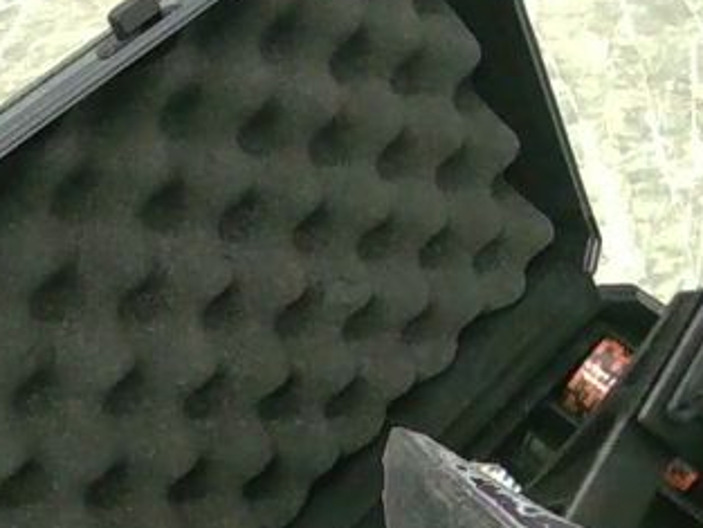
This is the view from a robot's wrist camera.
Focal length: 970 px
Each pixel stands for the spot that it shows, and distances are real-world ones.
The Euclidean distance from the point at x=77, y=10 to the point at x=701, y=162 measures 0.391 m.
In camera coordinates, the point at x=77, y=10 has a depth of 0.626 m.
The distance between the lens and the point at x=598, y=329 is 0.480 m.
When the point at x=701, y=162 and the point at x=111, y=380 are compared by camera distance, the farther is the point at x=701, y=162.
